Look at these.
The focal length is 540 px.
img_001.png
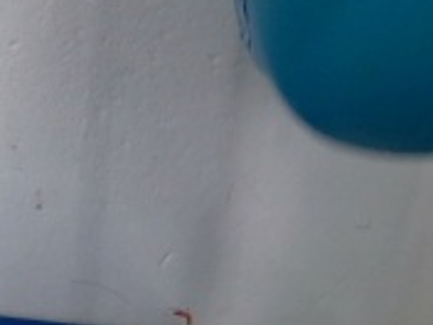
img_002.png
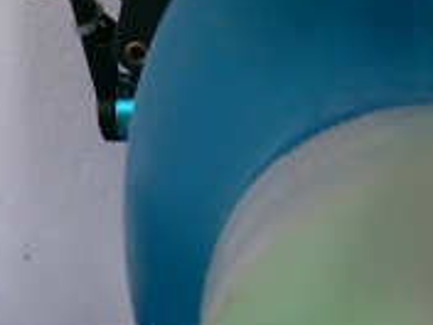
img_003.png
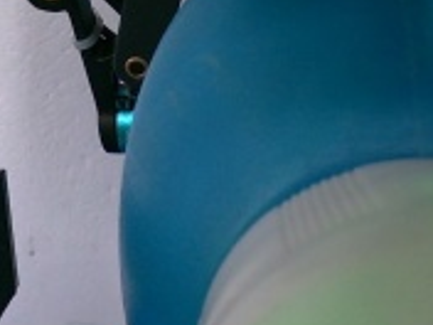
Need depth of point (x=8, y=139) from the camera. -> Roughly 9.8 in from the viewpoint.
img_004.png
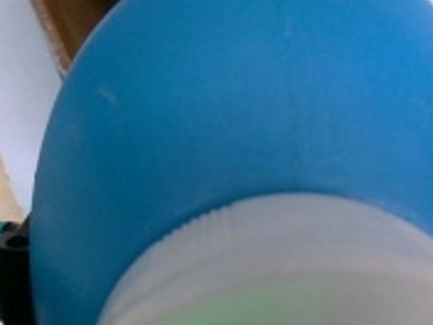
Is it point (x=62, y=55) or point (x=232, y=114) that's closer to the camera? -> Point (x=232, y=114) is nearer the lens.
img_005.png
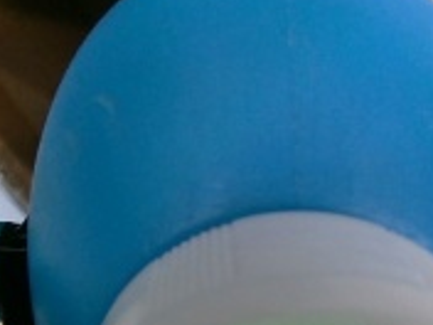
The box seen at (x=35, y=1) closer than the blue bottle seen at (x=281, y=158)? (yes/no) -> No.
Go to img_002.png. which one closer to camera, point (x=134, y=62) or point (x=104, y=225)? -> Going with point (x=134, y=62).
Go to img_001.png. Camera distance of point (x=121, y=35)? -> It's 9.5 in away.
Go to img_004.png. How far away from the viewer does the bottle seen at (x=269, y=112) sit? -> I'd estimate 3.4 in.
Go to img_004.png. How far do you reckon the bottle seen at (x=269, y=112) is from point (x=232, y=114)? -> It comes to 0.2 in.
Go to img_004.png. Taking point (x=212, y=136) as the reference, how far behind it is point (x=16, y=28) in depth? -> My estimate is 12.1 in.
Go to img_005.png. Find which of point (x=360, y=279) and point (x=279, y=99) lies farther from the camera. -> That's point (x=279, y=99).
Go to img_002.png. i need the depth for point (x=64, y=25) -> 9.3 in or so.
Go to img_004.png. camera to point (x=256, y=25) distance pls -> Point (x=256, y=25) sits about 3.5 in away.
